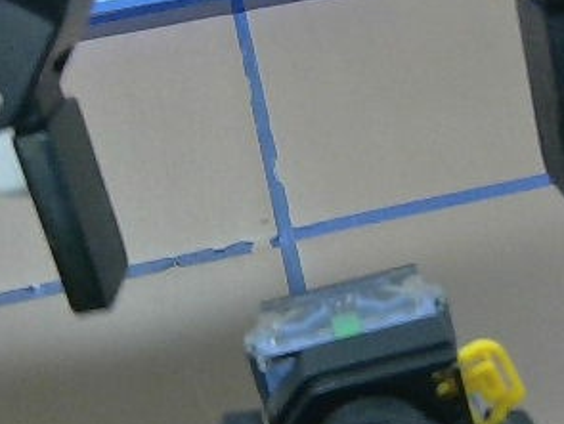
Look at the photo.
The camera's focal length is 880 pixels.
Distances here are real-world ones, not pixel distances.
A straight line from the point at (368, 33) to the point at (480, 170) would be 150 mm long.
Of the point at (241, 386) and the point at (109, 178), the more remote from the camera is the point at (109, 178).
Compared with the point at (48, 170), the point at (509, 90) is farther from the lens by 441 mm.
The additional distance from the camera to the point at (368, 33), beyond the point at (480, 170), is 85 mm.
